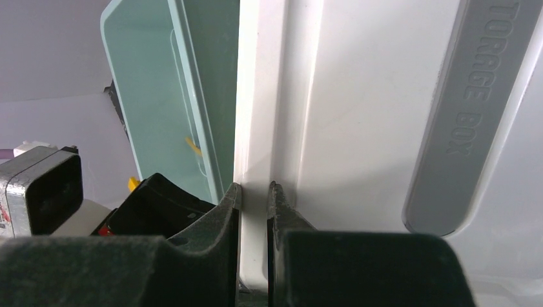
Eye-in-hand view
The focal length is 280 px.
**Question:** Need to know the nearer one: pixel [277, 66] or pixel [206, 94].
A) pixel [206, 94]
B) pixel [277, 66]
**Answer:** B

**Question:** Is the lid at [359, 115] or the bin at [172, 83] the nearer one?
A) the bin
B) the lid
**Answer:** B

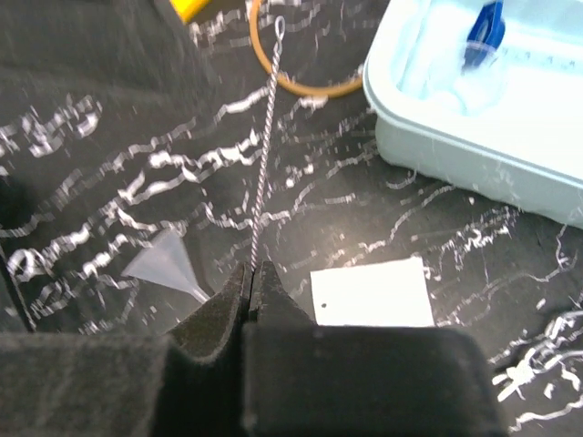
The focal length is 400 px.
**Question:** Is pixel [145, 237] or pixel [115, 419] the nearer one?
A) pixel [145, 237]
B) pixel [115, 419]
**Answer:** B

